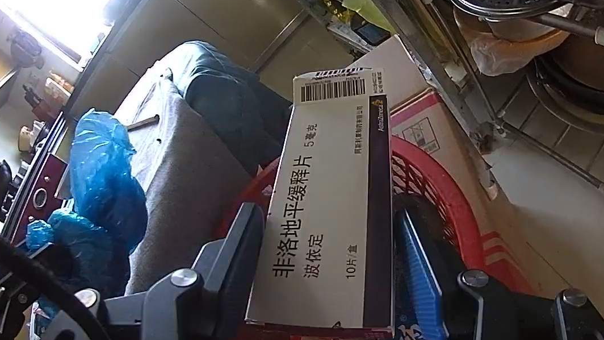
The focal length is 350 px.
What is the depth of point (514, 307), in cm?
6.4
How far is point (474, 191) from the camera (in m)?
0.31
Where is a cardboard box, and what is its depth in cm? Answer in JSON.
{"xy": [323, 271], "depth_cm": 10.3}
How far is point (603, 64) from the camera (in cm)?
41.1
